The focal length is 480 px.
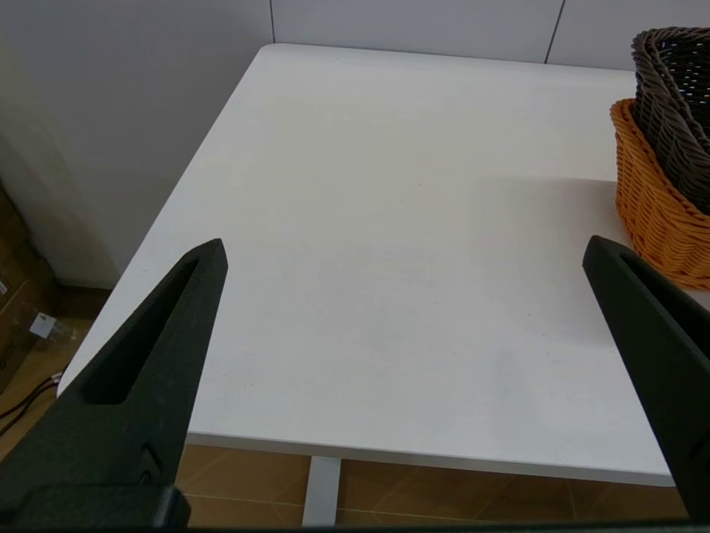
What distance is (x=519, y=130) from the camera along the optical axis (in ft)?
1.80

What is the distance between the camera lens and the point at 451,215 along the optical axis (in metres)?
0.44

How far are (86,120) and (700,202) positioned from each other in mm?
874

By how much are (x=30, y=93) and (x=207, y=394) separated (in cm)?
76.7

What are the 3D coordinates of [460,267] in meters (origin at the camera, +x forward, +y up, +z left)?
(0.391, -0.001, -0.088)

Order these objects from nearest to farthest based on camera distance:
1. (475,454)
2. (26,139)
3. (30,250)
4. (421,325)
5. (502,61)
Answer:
(475,454)
(421,325)
(502,61)
(26,139)
(30,250)

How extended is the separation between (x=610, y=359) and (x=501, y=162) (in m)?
0.25

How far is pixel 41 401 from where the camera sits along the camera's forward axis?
3.466 ft

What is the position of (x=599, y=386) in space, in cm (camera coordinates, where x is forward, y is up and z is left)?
(31.7, -8.2, -16.8)

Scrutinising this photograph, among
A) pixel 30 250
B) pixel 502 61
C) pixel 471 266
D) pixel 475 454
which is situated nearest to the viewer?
pixel 475 454

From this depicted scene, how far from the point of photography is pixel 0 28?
731 mm

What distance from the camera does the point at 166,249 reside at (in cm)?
39.3

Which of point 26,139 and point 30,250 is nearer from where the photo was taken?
point 26,139

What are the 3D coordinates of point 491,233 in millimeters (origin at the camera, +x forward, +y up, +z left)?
(421, 29, -122)

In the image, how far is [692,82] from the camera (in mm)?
444

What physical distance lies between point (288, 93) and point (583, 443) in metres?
0.49

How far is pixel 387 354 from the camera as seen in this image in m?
0.33

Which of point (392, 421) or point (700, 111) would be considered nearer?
point (392, 421)

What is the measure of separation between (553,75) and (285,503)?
2.811ft

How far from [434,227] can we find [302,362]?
0.582 feet

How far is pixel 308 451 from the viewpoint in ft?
0.95

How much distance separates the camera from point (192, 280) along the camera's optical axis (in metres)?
0.10

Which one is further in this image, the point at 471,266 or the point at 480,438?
the point at 471,266
